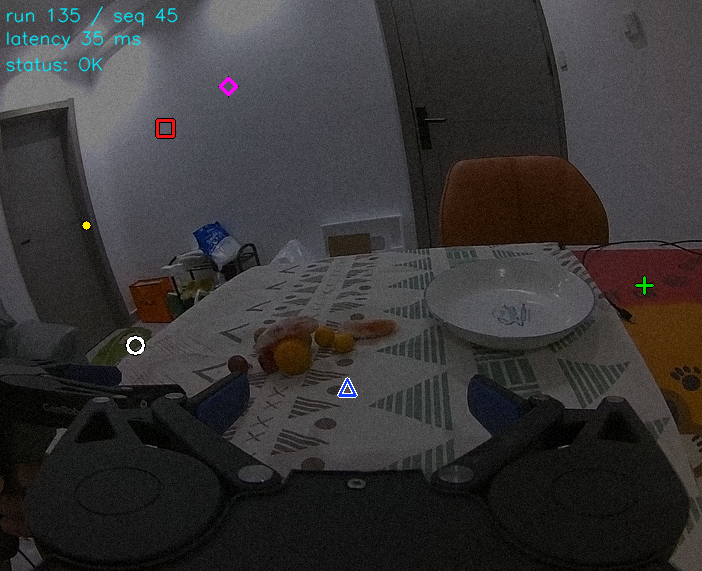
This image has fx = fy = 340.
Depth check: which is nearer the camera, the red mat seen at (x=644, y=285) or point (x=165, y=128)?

The red mat seen at (x=644, y=285)

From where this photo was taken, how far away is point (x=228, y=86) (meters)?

1.73 m

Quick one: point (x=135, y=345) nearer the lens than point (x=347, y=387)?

No

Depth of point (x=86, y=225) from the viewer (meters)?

2.13 m

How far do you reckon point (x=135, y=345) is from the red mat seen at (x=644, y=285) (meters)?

2.65 m

